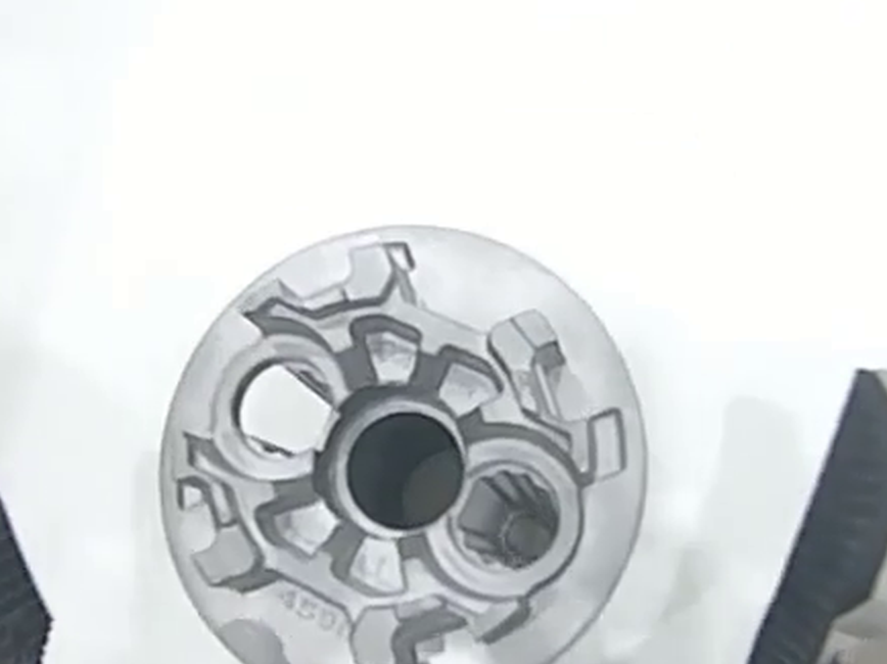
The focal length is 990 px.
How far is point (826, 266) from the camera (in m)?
0.165
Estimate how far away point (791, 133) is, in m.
0.170
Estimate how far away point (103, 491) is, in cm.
18.1
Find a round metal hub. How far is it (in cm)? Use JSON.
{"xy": [403, 444], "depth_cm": 11.6}
